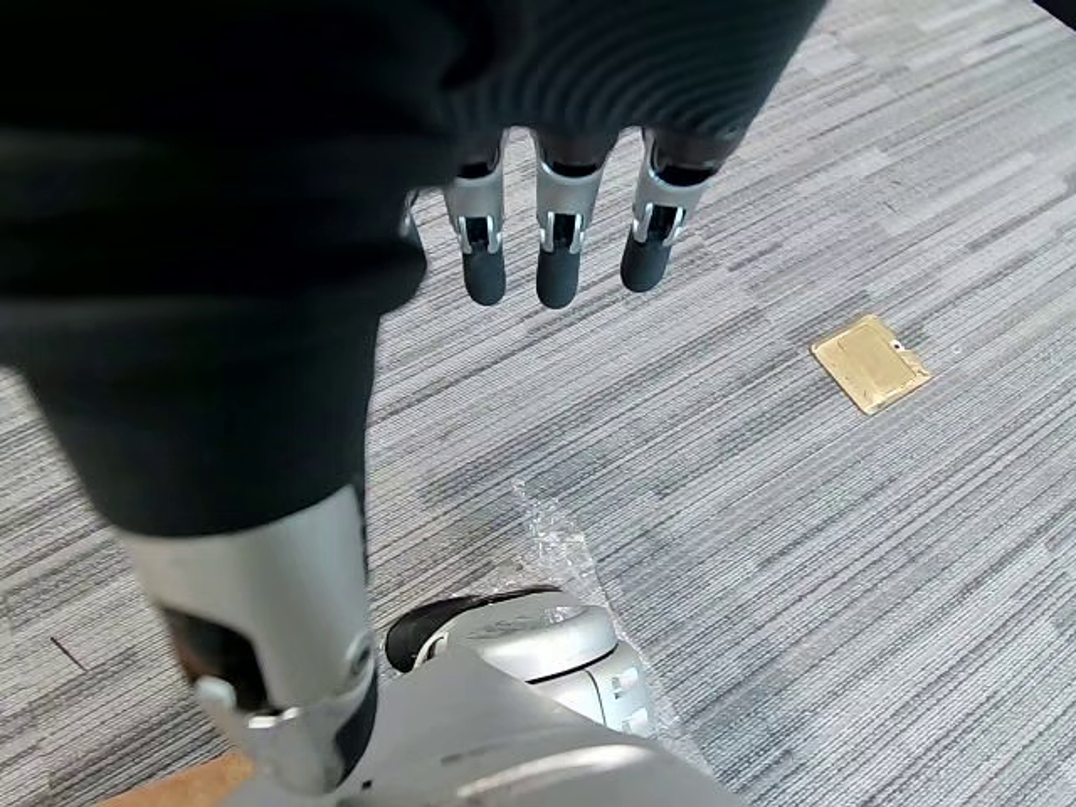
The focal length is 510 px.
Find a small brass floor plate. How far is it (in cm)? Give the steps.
Position in the image: (870, 363)
Endpoints: (843, 330), (899, 397)
Size in pixels = sqrt((899 - 843)^2 + (397 - 330)^2) = 87 px
True size: about 11.2 cm
Distance = focal length * true size / size in pixels = 510 * 11.2 / 87 = 65.7 cm
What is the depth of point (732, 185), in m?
0.783
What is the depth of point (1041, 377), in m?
0.685
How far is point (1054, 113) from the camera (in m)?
0.879
